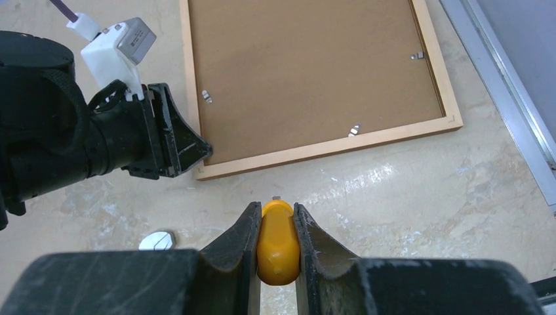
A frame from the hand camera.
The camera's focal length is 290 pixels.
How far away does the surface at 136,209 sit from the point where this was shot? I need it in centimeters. 40.8
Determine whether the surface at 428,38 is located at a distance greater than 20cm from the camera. yes
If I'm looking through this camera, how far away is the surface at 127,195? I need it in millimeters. 414
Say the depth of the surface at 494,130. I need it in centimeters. 33.3
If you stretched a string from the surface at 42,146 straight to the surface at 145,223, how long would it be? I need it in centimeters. 21.6
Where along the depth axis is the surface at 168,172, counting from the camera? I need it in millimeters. 301
